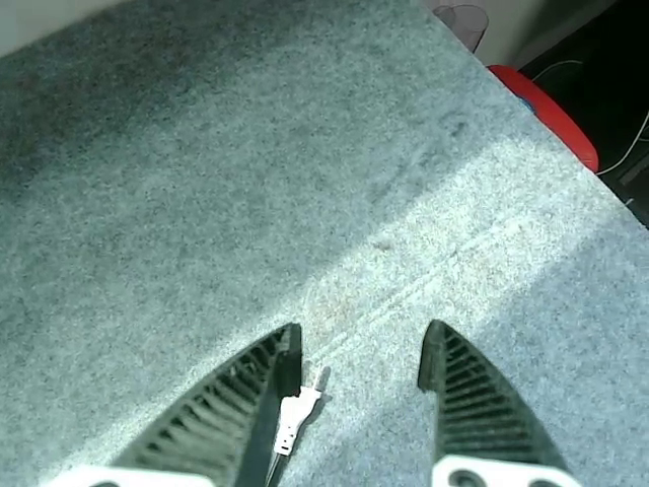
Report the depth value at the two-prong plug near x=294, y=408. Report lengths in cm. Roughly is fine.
26 cm
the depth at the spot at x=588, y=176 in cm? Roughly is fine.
34 cm
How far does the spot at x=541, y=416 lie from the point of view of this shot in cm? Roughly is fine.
28 cm
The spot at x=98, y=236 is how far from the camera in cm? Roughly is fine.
29 cm
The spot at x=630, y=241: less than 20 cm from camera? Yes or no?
No
